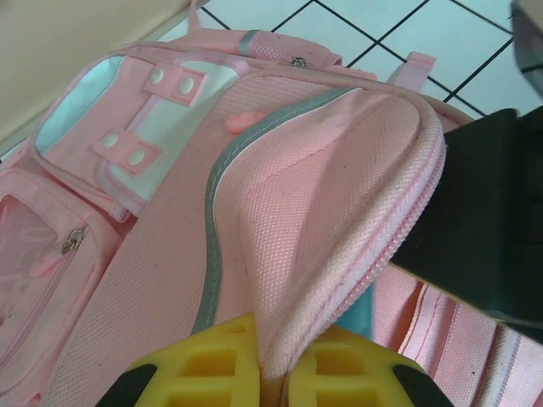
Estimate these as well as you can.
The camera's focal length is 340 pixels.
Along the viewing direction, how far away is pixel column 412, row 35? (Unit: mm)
Pixel column 412, row 35 sits about 366 mm away.
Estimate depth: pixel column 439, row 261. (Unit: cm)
Around 9.4 cm.
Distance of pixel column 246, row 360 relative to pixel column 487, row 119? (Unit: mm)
Roughly 94 mm.
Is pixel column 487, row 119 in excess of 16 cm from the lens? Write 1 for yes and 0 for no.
0
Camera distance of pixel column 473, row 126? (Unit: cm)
That's 9.9 cm.
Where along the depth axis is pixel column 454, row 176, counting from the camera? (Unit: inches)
Depth: 3.9 in.
